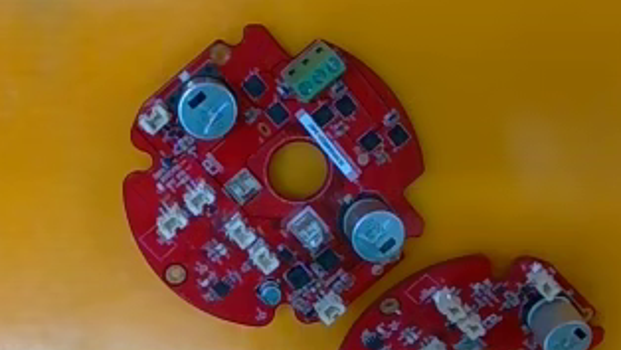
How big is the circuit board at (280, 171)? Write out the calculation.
Physical size ≈ 9.1 cm
Edge pixels: (164, 281), (379, 79)
Apparent size = √((379 − 164)² + (281 − 79)²) = 295 px
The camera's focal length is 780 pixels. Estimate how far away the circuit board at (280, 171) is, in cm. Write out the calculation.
Distance = focal length × physical size ÷ apparent size = 780 × 9.1 ÷ 295 = 24.1 cm
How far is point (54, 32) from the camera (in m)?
0.229
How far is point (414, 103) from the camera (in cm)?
24.0
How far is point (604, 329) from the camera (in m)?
0.273
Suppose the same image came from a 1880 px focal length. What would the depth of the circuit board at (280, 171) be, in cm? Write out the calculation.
Distance = focal length × physical size ÷ apparent size = 1880 × 9.1 ÷ 295 = 58.0 cm
